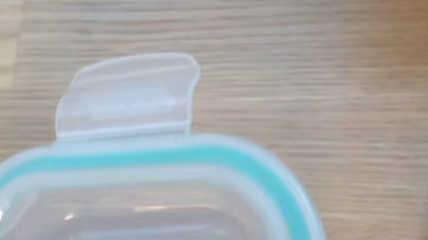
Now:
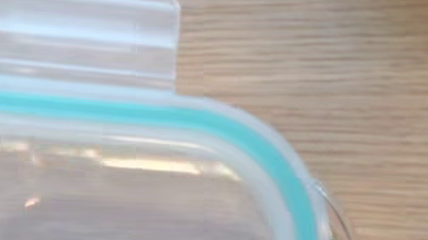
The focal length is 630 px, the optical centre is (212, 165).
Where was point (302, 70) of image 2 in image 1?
[294, 92]
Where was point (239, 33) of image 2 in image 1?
[247, 64]
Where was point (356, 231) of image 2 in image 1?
[336, 215]
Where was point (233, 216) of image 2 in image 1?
[242, 203]
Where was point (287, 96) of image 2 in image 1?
[283, 112]
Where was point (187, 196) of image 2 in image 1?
[206, 187]
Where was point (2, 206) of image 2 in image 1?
[65, 195]
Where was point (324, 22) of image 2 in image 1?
[311, 57]
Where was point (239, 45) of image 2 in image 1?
[247, 74]
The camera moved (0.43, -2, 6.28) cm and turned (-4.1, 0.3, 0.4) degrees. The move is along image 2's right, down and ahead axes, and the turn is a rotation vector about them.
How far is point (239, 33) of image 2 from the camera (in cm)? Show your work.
Same point in image 1: (247, 64)
Lens distortion: small
With the camera's turn undone = (247, 64) rotated by (4.1, -0.3, -0.4) degrees = (243, 17)
Shift in y = 17 − 33 = -16 px
Pixels from centre = 17 − 165 = -148 px
Depth = (focal length × move down − pixels from centre × move ahead) ÷ shift = (630 × (-2) − (-148) × 6.28) ÷ (-16) = (-1260 − (-929.44)) ÷ (-16) = -330.56 ÷ (-16) = 20.7 cm
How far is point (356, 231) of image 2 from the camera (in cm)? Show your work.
Same point in image 1: (336, 215)
Lens distortion: small
With the camera's turn undone = (336, 215) rotated by (4.1, -0.3, -0.4) degrees = (332, 169)
Shift in y = 169 − 231 = -62 px
Pixels from centre = 169 − 165 = 4 px
Depth = (focal length × move down − pixels from centre × move ahead) ÷ shift = (630 × (-2) − 4 × 6.28) ÷ (-62) = (-1260 − 25.12) ÷ (-62) = -1285.12 ÷ (-62) = 20.7 cm
